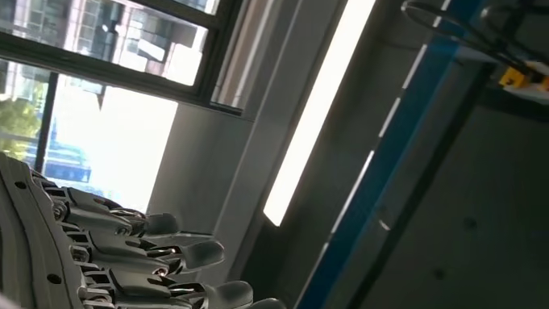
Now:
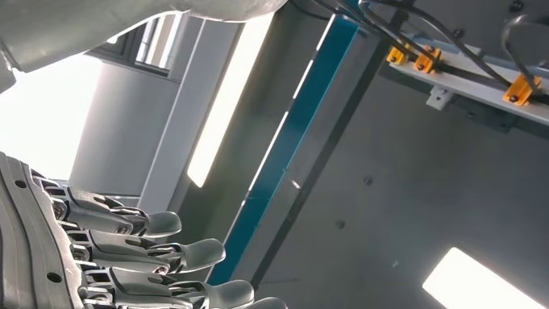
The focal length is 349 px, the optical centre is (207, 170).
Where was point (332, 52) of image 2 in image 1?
[423, 84]
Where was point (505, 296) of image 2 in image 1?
out of view
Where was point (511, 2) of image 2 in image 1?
out of view
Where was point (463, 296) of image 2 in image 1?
out of view
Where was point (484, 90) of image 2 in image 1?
out of view
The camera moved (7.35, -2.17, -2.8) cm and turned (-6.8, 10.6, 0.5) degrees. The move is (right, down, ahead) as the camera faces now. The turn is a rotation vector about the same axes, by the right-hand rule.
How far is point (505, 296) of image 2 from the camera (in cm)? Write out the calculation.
Same point in image 1: out of view, so can't triangulate
Depth: about 99.8 cm
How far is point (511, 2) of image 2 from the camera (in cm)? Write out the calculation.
Same point in image 1: out of view, so can't triangulate
Depth: about 159.8 cm
